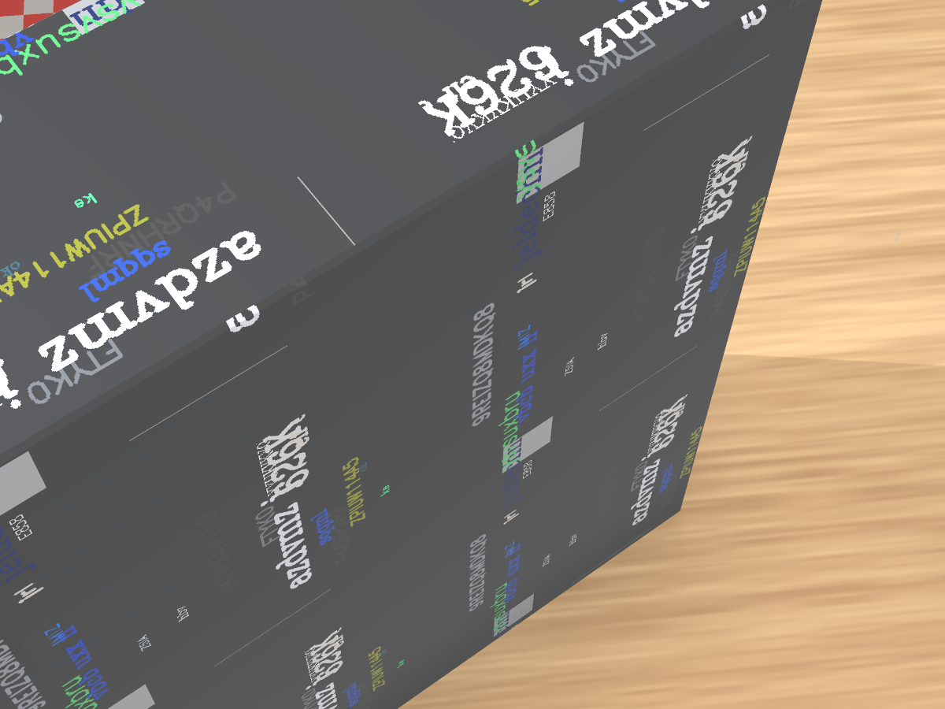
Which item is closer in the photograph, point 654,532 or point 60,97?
point 60,97

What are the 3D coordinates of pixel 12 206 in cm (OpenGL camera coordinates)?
(-6.1, 2.0, -21.7)

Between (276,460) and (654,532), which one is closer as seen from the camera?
(276,460)

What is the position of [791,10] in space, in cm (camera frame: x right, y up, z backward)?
(4.7, 5.1, -24.1)

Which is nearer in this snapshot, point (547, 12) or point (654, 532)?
point (547, 12)

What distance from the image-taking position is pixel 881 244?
44.4cm

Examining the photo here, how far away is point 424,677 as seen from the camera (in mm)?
372

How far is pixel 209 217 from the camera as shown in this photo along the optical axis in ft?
0.710

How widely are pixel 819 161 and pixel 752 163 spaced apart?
0.629ft

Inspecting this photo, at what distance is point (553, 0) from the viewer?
0.236 m

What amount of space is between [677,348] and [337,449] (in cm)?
8.8

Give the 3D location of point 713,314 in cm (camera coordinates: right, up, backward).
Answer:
(4.7, 0.8, -31.5)

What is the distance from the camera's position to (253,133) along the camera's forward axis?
0.224 m

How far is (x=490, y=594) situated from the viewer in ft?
1.170

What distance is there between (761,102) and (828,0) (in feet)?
0.807

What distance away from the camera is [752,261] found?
0.440m

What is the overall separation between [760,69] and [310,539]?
10.6 cm

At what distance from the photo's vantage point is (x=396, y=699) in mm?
371

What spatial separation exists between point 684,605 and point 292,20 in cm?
20.5

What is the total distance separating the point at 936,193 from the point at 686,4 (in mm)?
237

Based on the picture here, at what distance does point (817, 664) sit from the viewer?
0.384m
